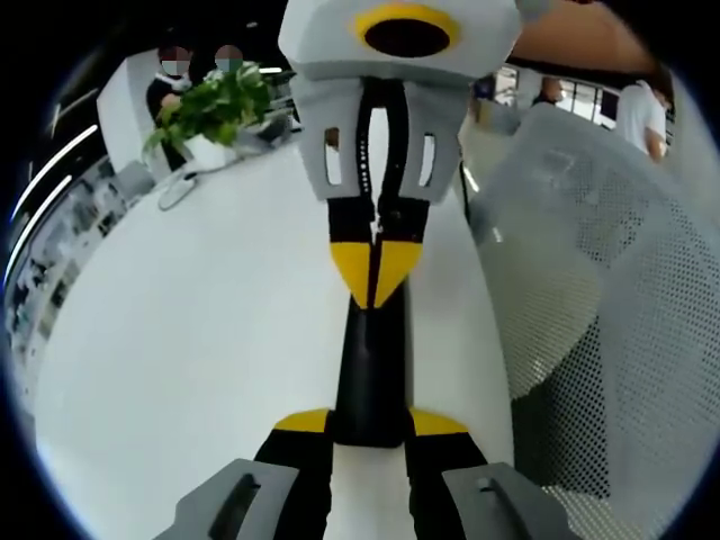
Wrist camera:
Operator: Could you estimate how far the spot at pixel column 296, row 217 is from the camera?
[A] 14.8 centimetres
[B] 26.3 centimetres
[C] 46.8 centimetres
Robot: [B] 26.3 centimetres
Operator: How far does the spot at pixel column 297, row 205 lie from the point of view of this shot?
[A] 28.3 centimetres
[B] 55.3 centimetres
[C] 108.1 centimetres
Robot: [A] 28.3 centimetres
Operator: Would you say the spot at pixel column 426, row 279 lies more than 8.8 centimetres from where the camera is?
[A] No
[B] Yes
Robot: [B] Yes
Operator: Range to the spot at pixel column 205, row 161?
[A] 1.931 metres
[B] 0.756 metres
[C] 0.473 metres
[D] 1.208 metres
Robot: [C] 0.473 metres
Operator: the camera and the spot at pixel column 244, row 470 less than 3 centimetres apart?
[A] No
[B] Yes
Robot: [A] No
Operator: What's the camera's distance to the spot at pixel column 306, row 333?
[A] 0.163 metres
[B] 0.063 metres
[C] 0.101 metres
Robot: [A] 0.163 metres
